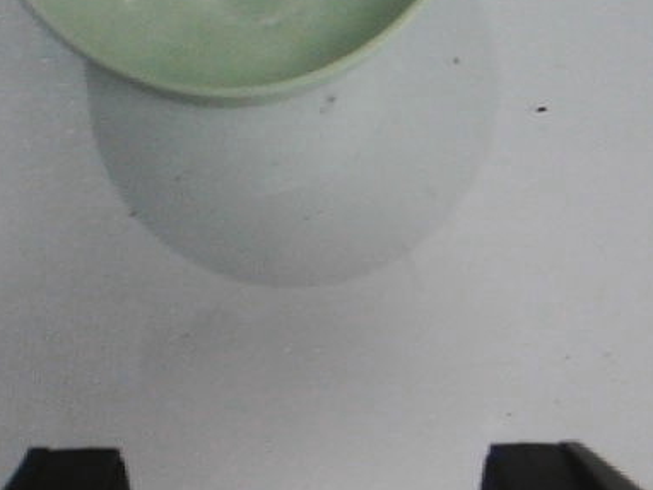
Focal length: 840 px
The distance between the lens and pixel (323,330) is 27.5 cm.
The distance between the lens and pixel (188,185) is 28.0 cm.
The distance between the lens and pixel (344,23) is 29.2 cm.
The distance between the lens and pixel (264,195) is 28.1 cm.
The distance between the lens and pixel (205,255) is 27.6 cm.
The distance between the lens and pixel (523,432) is 27.4 cm.
